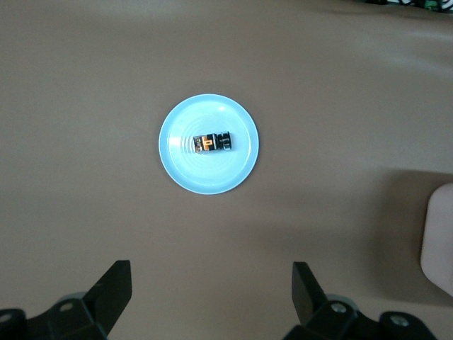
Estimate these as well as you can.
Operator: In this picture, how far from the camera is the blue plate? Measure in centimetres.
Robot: 52.1 centimetres
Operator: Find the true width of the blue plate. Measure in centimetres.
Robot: 18.6 centimetres
